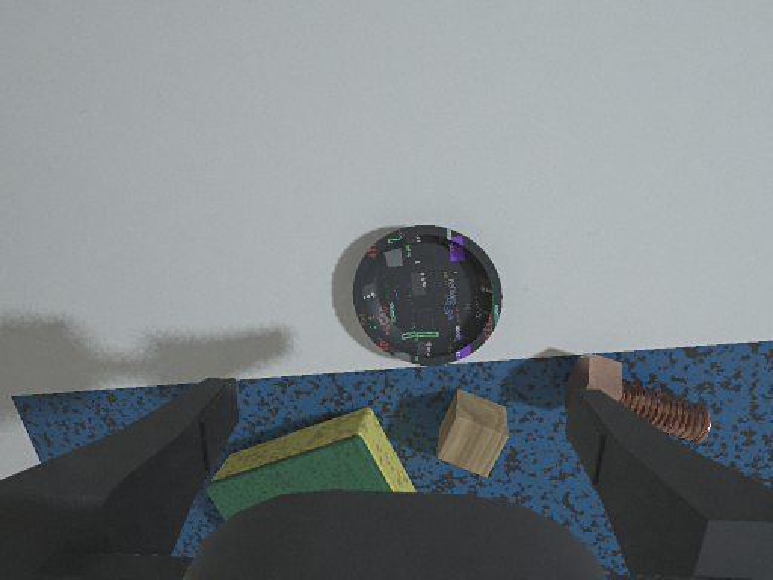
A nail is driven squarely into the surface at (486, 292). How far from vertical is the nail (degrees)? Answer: 50
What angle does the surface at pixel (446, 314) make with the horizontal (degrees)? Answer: 0
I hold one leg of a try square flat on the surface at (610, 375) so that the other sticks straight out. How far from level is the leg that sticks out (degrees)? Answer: 30
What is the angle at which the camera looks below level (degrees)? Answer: 68
